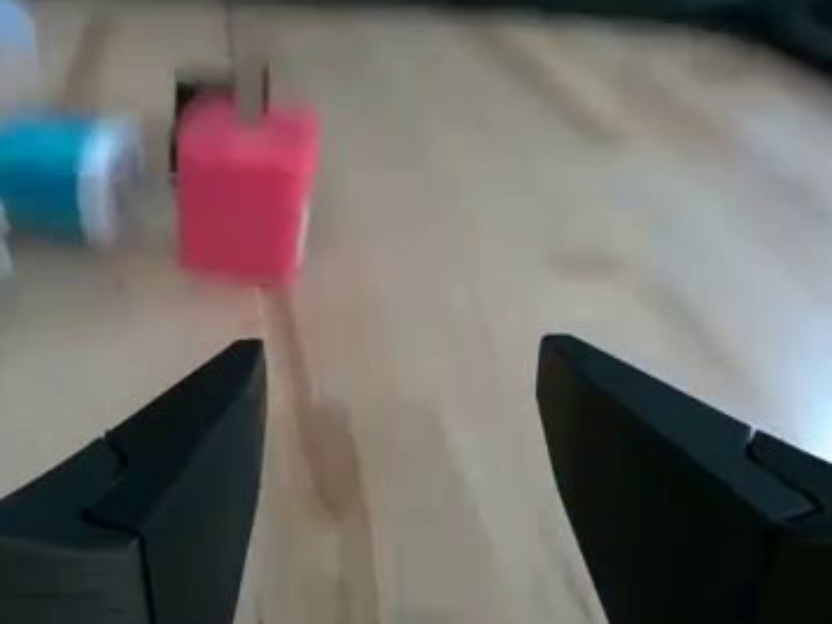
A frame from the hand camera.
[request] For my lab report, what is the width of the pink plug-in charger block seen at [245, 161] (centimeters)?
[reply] 3.2
